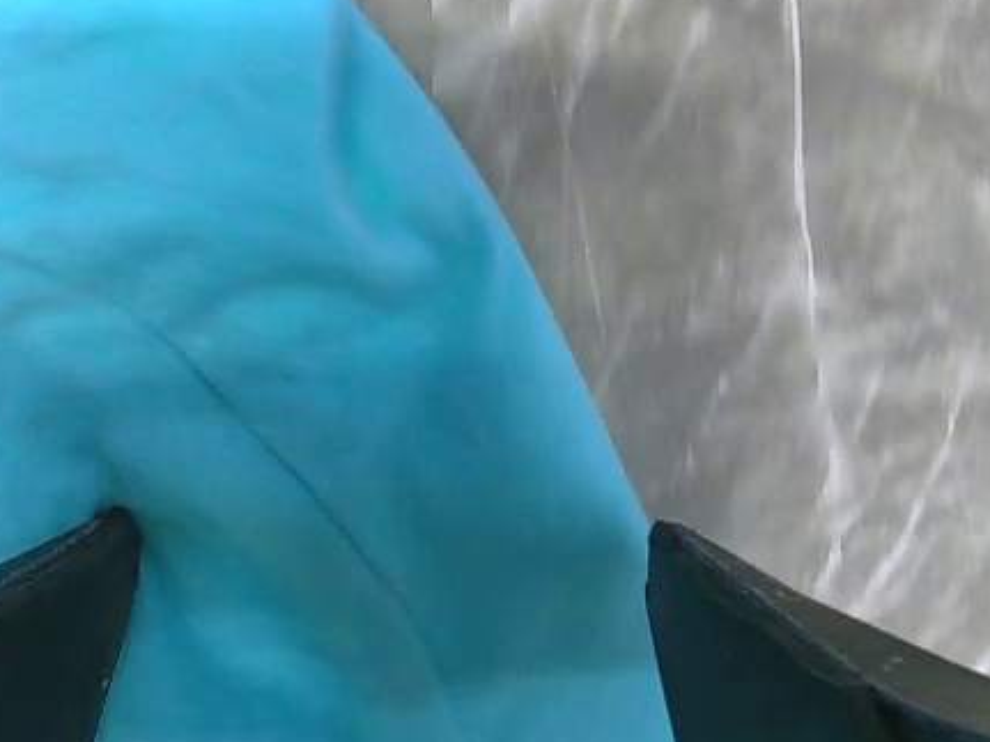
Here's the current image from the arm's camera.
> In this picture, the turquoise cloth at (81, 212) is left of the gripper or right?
left
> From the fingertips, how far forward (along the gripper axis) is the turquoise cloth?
about 2.7 cm
